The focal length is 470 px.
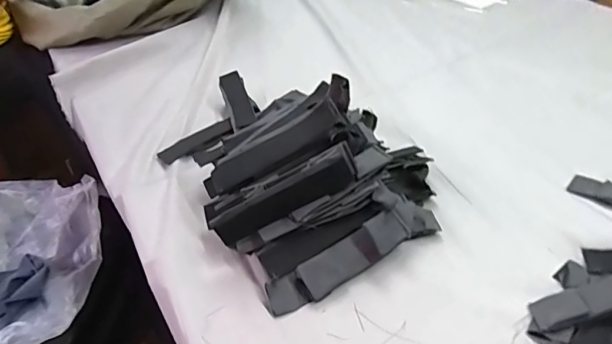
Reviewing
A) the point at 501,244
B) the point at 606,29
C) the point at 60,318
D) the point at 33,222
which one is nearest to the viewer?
the point at 501,244

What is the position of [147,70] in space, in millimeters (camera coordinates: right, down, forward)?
(-372, -237, 1089)

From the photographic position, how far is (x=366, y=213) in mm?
596

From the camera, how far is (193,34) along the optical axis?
120.0 centimetres

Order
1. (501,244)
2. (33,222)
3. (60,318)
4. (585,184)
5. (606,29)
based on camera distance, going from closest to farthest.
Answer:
(501,244)
(585,184)
(60,318)
(33,222)
(606,29)

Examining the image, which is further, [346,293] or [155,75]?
[155,75]

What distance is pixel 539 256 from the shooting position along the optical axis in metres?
0.592

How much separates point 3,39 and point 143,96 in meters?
0.661

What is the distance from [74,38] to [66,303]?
28.37 inches

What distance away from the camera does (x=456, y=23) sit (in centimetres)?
120.7

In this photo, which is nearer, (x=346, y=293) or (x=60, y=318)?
(x=346, y=293)

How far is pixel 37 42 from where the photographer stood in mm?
1253

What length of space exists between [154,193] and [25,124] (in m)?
1.124

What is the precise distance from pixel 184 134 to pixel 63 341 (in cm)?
44.8

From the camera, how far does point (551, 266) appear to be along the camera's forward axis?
578 mm

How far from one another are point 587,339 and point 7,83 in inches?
62.00

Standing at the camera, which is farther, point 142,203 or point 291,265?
point 142,203

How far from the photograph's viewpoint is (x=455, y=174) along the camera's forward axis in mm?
733

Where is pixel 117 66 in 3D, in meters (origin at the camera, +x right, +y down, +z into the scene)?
(-0.442, -0.248, 1.086)

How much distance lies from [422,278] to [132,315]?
61.8 centimetres

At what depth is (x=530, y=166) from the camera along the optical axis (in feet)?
2.418

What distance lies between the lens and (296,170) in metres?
0.584

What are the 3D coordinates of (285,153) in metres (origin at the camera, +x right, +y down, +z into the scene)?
(-0.027, -0.024, 0.617)
